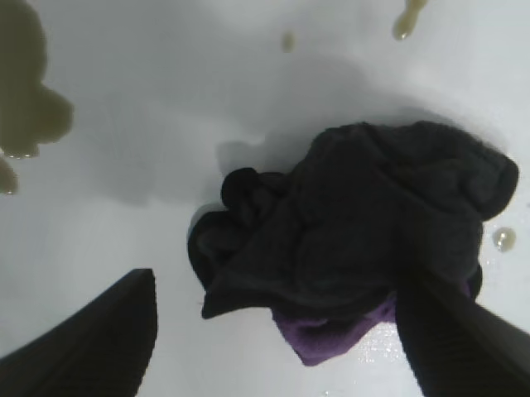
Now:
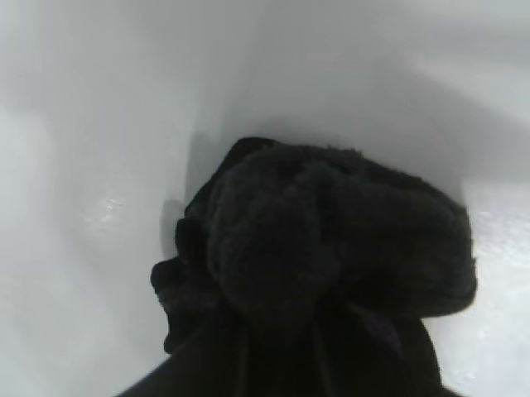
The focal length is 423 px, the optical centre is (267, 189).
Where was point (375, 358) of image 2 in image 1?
on the gripper
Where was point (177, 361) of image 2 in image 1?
on the gripper
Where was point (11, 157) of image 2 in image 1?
out of view
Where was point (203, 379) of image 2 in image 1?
on the gripper
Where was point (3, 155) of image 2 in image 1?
out of view
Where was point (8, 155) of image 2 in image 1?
out of view
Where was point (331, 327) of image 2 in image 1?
on the gripper
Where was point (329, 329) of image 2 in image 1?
on the gripper
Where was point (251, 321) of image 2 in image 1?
on the gripper
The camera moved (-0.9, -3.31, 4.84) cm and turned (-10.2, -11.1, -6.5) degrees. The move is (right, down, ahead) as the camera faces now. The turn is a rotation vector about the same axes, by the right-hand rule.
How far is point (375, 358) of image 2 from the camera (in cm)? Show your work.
Match in image 1: it moves with the camera, so can't triangulate
Depth by eye ≈ 7.4 cm
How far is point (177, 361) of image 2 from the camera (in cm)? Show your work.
Match in image 1: it moves with the camera, so can't triangulate
Depth by eye ≈ 7.4 cm
